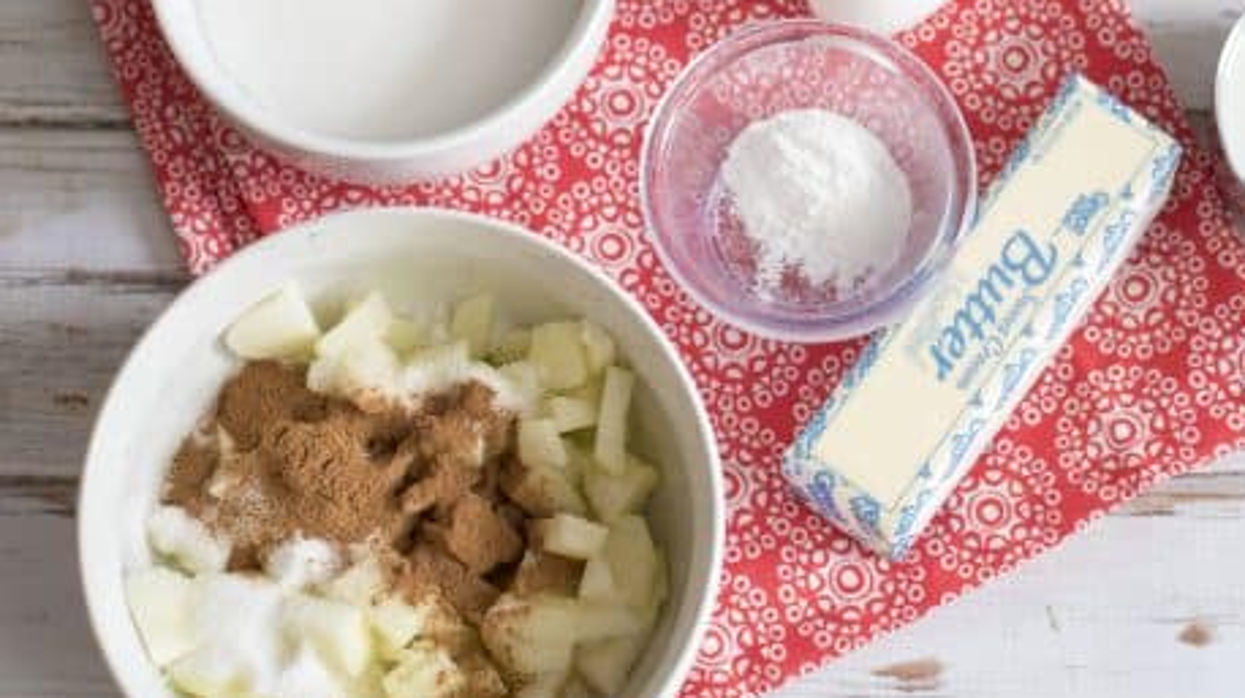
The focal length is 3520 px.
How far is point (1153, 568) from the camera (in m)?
0.85
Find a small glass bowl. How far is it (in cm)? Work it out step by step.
Position in the image: (792, 88)
Edge pixels: (645, 210), (966, 129)
Span in the image = √((966 − 645)² + (210 − 129)²) = 331 px
Physical span ≈ 8.2 cm
Distance from the camera = focal length × physical span / span in the image = 3520 × 8.2 / 331 = 87.2 cm
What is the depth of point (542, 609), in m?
0.81
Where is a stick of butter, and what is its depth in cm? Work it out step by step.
Position in the image: (988, 319)
Edge pixels: (835, 520), (1134, 112)
Span in the image = √((1134 − 835)² + (520 − 112)²) = 506 px
Physical span ≈ 11.9 cm
Distance from the camera = focal length × physical span / span in the image = 3520 × 11.9 / 506 = 82.8 cm
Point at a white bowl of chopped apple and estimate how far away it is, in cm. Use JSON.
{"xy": [400, 530], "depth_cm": 81.3}
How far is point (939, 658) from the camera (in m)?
0.85
